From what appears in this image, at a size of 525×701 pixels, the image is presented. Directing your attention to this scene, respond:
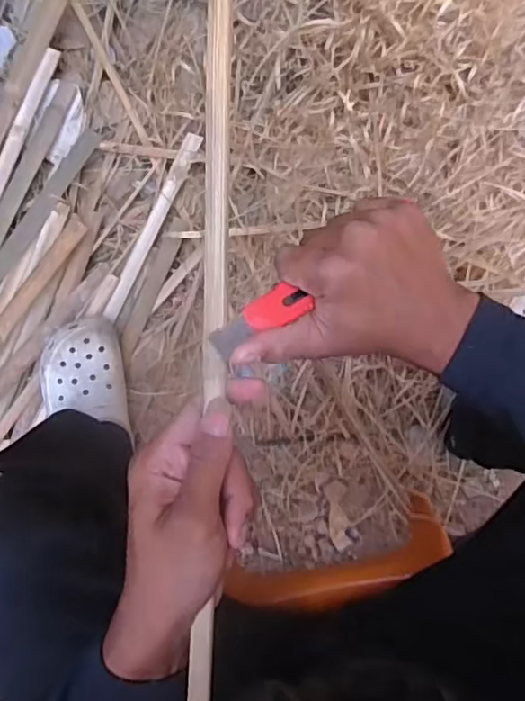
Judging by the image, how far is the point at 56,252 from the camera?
73.9 centimetres

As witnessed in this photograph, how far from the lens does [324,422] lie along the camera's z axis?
0.783 m

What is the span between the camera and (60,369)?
706mm

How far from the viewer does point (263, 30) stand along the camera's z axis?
667 mm

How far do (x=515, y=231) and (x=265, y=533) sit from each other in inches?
19.30

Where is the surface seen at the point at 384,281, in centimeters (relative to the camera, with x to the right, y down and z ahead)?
(6.6, -3.9, 32.6)

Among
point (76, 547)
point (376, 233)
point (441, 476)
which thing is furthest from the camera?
point (441, 476)

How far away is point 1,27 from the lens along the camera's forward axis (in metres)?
0.756

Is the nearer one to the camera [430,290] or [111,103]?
[430,290]

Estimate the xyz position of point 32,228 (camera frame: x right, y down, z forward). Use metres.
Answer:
(-0.309, -0.165, 0.755)

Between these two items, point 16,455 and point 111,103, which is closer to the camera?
point 16,455

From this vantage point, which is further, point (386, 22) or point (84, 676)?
point (386, 22)

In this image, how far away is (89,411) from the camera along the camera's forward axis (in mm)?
694

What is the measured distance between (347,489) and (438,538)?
5.86 inches

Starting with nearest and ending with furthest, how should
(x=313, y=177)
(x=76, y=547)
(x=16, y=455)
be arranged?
1. (x=76, y=547)
2. (x=16, y=455)
3. (x=313, y=177)

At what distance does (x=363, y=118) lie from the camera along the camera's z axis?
679mm

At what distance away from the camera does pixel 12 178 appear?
74.6 centimetres

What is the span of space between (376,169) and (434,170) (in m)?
0.066

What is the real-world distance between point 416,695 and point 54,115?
750 mm

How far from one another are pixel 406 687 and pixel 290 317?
29.8cm

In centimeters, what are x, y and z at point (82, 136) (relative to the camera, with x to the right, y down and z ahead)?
(-24.0, -28.5, 74.6)

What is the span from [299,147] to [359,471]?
1.413ft

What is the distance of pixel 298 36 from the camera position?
660 millimetres
